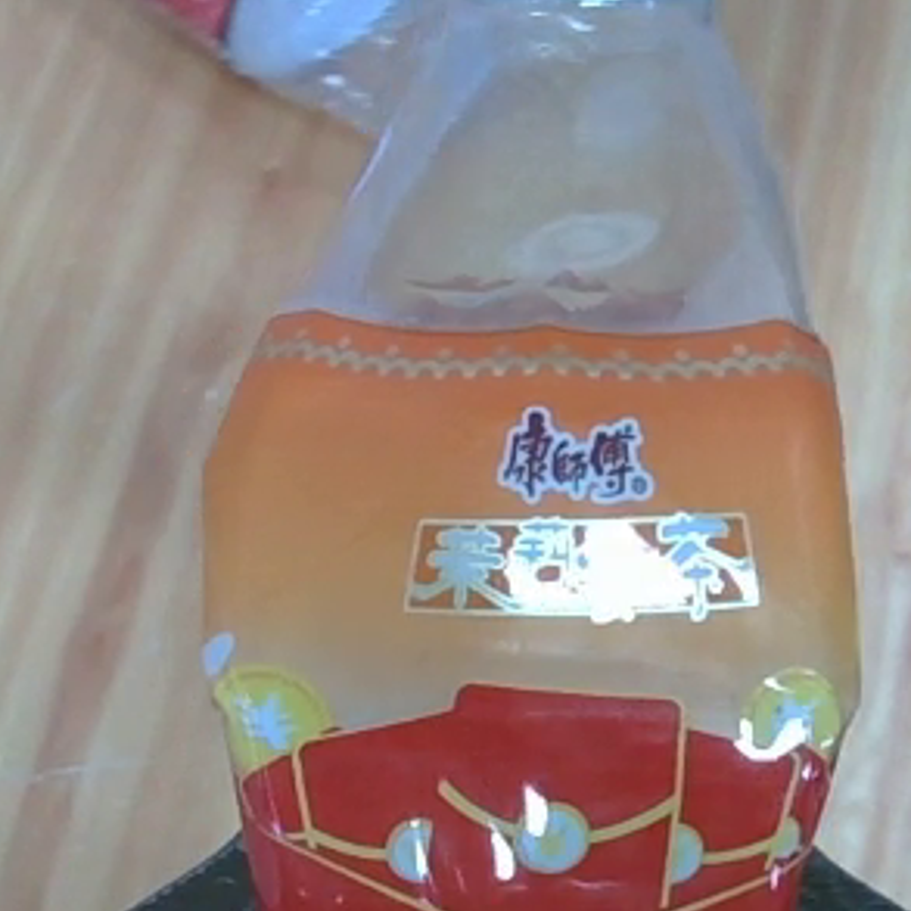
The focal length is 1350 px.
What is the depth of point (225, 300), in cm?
36.2
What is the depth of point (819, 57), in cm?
36.4
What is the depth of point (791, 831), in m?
0.090
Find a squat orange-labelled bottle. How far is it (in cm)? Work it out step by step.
Pixel: (530, 545)
Edges: (206, 606), (856, 606)
Size in the image = 856 - 206 = 650 px
Physical size: about 4.5 cm
Distance = focal length * physical size / size in the image = 1350 * 4.5 / 650 = 9.3 cm
